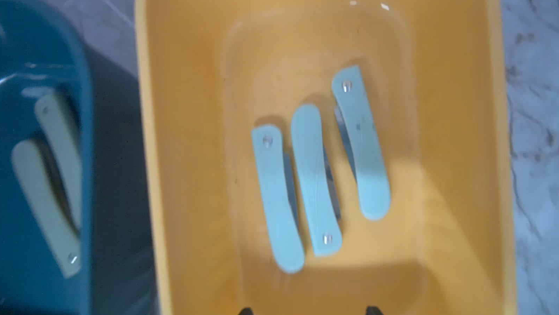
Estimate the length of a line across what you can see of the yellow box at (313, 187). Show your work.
Physical size ~ 16.4 cm
Opposite edges: (149, 187), (511, 187)
Size in the image = 511 - 149 = 362 px
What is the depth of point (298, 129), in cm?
16.0
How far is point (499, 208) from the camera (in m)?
0.104
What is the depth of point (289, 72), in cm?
16.9
